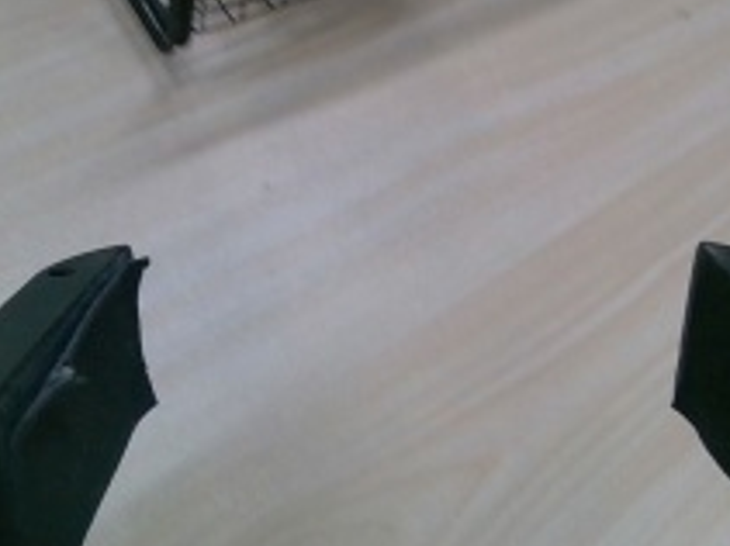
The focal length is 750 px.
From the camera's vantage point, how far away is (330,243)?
0.20 m

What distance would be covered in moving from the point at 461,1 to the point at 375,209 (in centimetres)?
8.4

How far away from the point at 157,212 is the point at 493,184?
0.10 metres

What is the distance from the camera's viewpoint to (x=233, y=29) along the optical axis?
21.2 centimetres

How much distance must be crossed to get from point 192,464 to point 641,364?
12.7 cm

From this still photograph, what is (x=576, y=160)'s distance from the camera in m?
0.23

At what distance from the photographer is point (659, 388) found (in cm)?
21.5

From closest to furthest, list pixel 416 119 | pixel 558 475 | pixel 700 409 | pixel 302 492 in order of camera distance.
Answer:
pixel 700 409 → pixel 302 492 → pixel 558 475 → pixel 416 119

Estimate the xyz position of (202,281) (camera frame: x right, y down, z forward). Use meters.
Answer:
(-0.041, 0.002, 0.186)

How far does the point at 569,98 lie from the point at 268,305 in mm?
122

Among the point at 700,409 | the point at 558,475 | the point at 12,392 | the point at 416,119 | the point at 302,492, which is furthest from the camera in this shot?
the point at 416,119

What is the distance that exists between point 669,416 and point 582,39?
0.411ft

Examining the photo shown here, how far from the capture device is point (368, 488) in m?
0.18

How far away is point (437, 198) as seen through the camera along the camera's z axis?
0.21 meters

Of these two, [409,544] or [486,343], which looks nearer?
[409,544]

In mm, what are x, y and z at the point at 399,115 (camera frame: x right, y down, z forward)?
(10, -46, 220)

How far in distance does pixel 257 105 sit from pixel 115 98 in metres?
0.04

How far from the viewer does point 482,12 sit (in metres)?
0.24

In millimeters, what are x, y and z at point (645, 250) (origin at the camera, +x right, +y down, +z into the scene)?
(85, -7, 230)

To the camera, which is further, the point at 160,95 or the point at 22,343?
the point at 160,95

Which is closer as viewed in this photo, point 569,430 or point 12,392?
point 12,392

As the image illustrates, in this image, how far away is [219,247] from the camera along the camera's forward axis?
190 millimetres

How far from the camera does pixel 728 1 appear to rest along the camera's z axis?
0.28 meters
